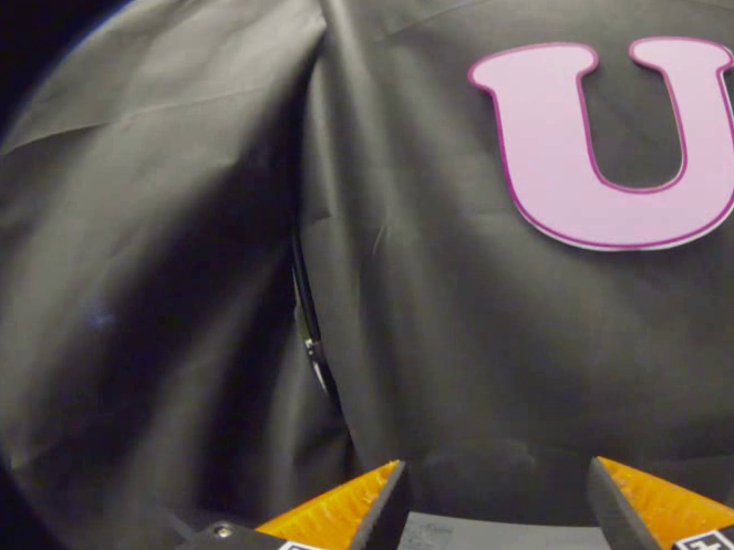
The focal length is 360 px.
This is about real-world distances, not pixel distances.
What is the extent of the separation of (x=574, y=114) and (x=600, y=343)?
264mm

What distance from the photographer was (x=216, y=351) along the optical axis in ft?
1.275

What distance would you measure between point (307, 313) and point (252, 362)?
0.100 meters

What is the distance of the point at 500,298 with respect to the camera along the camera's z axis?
33.3 cm

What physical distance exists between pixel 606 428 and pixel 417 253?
291 millimetres

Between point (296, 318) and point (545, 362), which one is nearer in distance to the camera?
point (545, 362)

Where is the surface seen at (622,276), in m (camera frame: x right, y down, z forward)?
(0.227, -0.005, 0.268)

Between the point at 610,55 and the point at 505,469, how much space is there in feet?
1.813

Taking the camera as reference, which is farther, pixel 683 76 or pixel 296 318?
pixel 296 318

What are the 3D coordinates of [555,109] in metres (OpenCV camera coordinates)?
(0.165, -0.199, 0.293)

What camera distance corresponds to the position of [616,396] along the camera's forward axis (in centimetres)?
26.7

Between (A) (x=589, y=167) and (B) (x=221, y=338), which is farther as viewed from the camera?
(B) (x=221, y=338)

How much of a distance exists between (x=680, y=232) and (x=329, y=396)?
45.9cm

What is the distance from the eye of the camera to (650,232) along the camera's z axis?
0.252 metres

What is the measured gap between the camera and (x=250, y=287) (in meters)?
0.426

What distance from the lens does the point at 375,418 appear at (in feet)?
1.383

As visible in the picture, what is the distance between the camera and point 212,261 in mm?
391

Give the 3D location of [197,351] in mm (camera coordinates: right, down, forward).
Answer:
(-198, 85, 369)

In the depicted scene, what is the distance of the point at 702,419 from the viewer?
21.6 cm

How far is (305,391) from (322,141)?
0.358m

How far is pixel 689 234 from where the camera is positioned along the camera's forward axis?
0.230 meters
